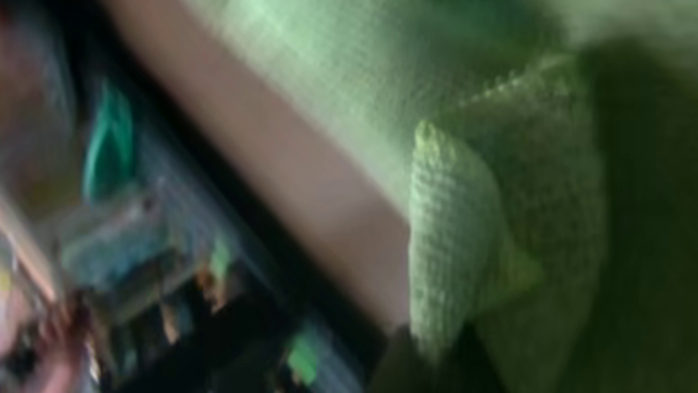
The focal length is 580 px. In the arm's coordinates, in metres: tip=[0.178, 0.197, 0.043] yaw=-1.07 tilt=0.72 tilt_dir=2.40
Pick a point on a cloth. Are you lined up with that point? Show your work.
Cloth: pixel (695, 192)
Where the gripper would land if lowered straight down: (552, 226)
Gap right in the image: about 0.021 m
Gap up in the image: about 0.009 m
Image right, in the arm's axes = (cos(yaw), sin(yaw)) = (cos(-1.07), sin(-1.07)) = (0.480, -0.877)
Image up, in the arm's axes = (-sin(yaw), cos(yaw)) = (0.877, 0.480)
Move = gap right * image right + gap up * image up = 0.021 * (0.480, -0.877) + 0.009 * (0.877, 0.480) = (0.018, -0.014) m
Target = tip + move = (0.178, 0.197) + (0.018, -0.014) = (0.196, 0.183) m
Distance to move = sqrt(0.018^2 + (-0.014)^2) = 0.023 m
Lined up (within 0.02 m)? 0.023 >= 0.02, so no
